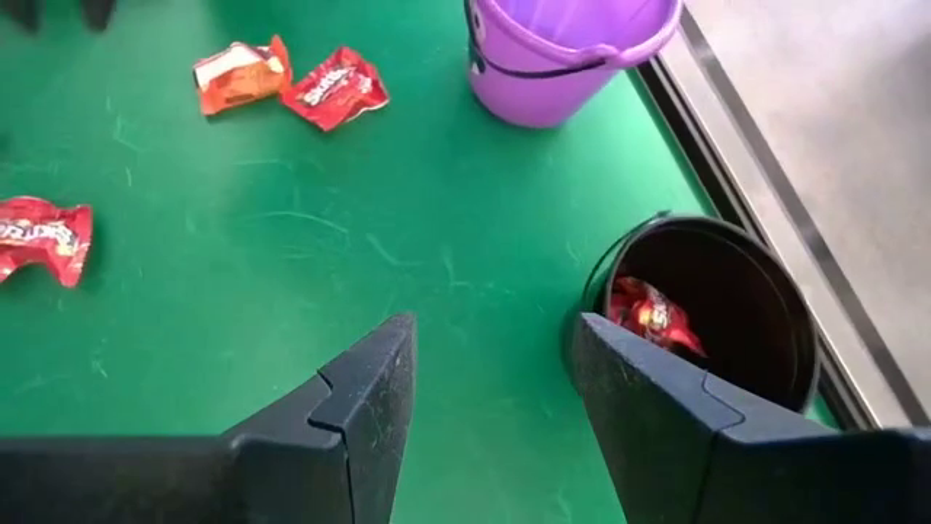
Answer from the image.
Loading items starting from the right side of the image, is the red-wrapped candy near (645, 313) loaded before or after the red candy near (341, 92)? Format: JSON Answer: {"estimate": "before"}
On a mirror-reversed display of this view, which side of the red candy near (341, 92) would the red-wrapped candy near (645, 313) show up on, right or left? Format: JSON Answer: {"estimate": "left"}
